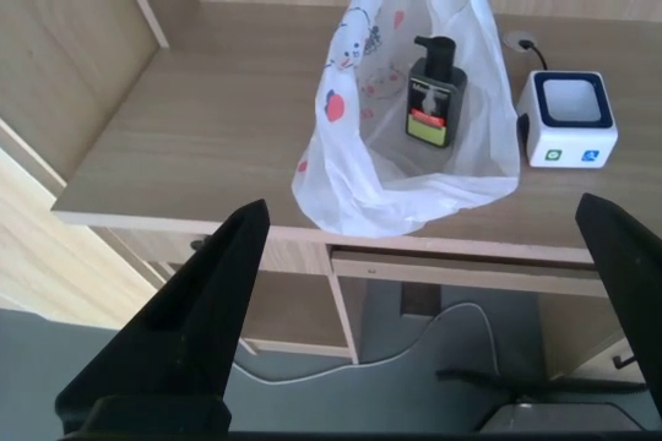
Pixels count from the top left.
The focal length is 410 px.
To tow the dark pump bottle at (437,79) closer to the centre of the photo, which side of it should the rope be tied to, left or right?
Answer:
left
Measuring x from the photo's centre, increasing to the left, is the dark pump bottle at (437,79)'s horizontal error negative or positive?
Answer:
negative
